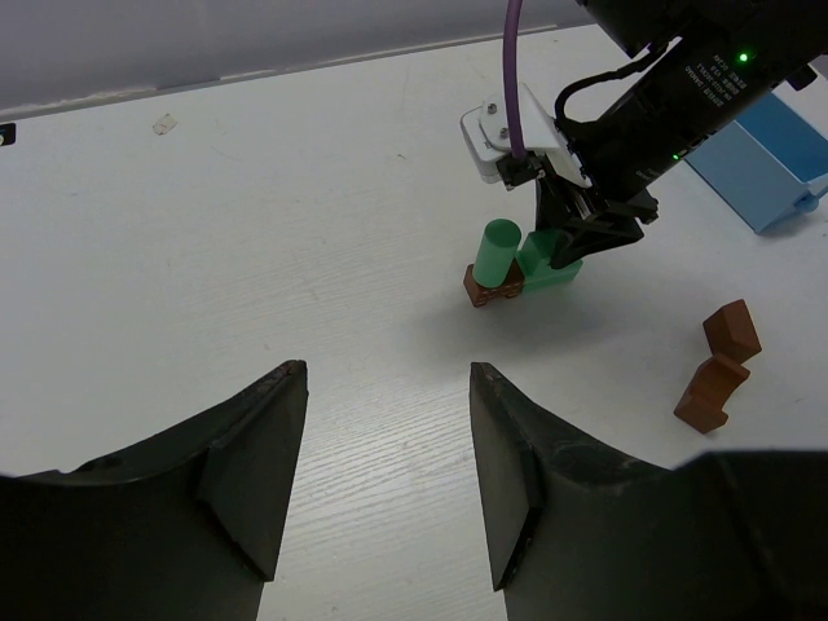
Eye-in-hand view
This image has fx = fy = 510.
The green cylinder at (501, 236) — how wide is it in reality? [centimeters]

~3 cm

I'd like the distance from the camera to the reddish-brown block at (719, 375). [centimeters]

~42 cm

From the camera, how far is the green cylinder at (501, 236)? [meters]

~0.40 m

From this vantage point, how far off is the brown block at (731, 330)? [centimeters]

~43 cm

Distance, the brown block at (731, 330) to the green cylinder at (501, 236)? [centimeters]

~22 cm

